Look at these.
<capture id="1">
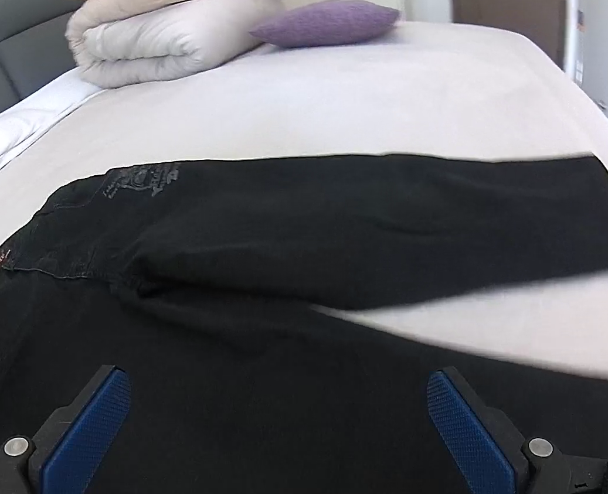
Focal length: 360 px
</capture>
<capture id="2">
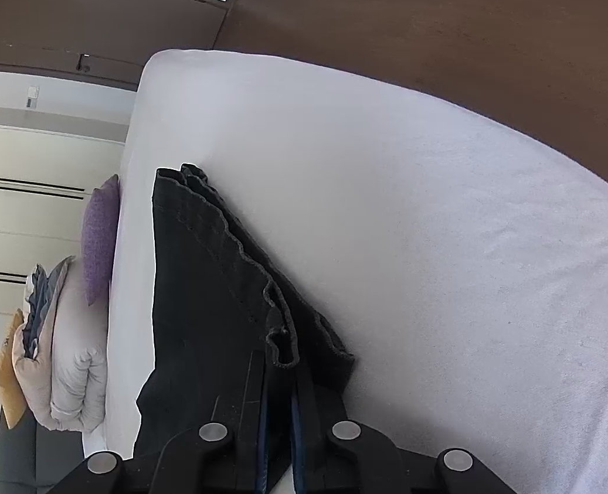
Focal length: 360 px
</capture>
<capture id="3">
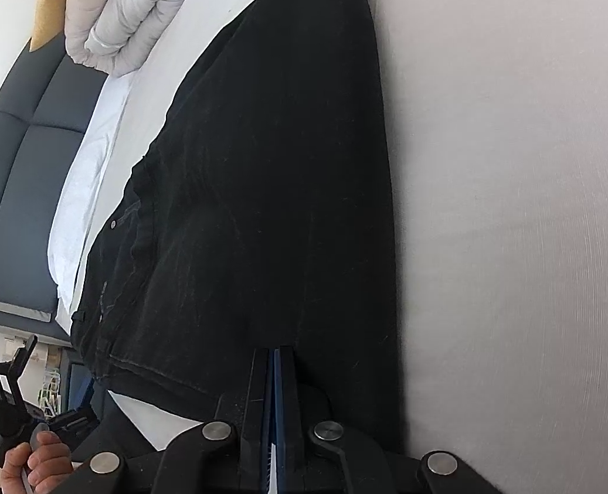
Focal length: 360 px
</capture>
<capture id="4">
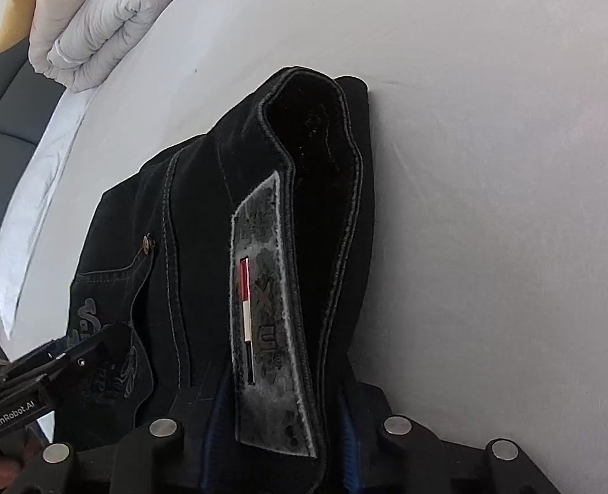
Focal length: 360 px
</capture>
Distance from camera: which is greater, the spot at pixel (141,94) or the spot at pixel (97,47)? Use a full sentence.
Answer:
Looking at the spot at pixel (141,94) and the spot at pixel (97,47), the one further back is the spot at pixel (97,47).
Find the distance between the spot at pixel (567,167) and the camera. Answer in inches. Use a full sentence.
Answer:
The depth of the spot at pixel (567,167) is 3.5 inches.
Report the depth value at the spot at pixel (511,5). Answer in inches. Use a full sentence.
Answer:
Looking through the camera, the spot at pixel (511,5) is about 4.7 inches away.
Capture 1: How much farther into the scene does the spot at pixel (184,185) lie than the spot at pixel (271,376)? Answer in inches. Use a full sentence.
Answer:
The spot at pixel (184,185) is farther from the camera than the spot at pixel (271,376) by 7.5 inches.
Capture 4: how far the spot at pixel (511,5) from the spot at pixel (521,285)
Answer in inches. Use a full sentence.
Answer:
As the crow flies, the spot at pixel (511,5) to the spot at pixel (521,285) is 5.1 inches.
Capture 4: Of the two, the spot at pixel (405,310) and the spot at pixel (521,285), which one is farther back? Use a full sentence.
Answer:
Between the spot at pixel (405,310) and the spot at pixel (521,285), the more distant from the lens is the spot at pixel (405,310).
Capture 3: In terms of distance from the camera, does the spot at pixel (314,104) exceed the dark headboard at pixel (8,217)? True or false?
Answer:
false
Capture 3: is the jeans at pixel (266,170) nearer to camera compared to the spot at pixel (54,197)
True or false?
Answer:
true
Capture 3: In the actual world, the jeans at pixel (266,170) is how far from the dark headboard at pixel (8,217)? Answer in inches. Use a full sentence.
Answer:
The jeans at pixel (266,170) and the dark headboard at pixel (8,217) sit about 77.5 inches from each other.
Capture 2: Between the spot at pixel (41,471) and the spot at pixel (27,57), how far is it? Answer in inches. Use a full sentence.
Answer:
The real-world distance between the spot at pixel (27,57) and the spot at pixel (41,471) is approximately 130.4 inches.
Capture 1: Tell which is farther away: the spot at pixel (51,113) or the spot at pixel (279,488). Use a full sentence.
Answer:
Given the spot at pixel (51,113) and the spot at pixel (279,488), the farther one from the lens is the spot at pixel (51,113).
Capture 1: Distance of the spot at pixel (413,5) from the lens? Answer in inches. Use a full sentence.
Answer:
The camera is separated from the spot at pixel (413,5) by 108.1 inches.
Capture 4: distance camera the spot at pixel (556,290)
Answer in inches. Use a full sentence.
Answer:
The spot at pixel (556,290) sits 3.1 inches from the camera.
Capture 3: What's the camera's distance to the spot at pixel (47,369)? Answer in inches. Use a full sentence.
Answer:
Relative to the camera, the spot at pixel (47,369) sits at a depth of 59.9 inches.
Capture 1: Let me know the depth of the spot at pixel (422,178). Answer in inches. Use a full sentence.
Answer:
From the lens, the spot at pixel (422,178) is about 13.0 inches away.
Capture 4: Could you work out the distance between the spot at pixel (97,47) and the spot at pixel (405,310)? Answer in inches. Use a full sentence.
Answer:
As the crow flies, the spot at pixel (97,47) to the spot at pixel (405,310) is 49.5 inches.
